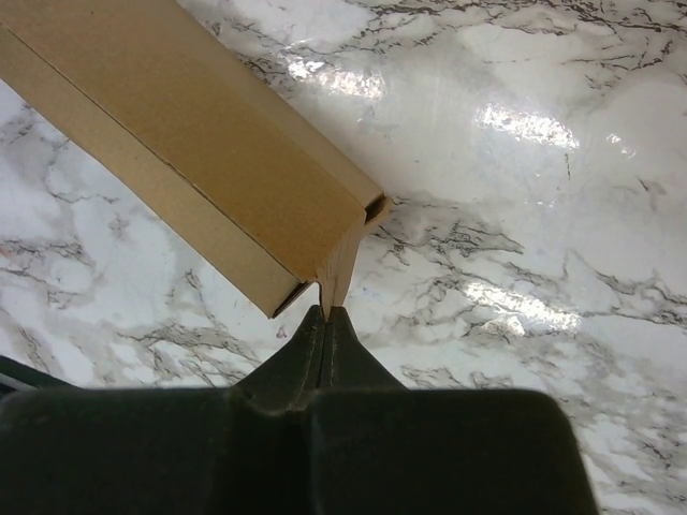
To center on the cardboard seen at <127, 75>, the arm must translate left.
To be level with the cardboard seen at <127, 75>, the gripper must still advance 2.8 in.
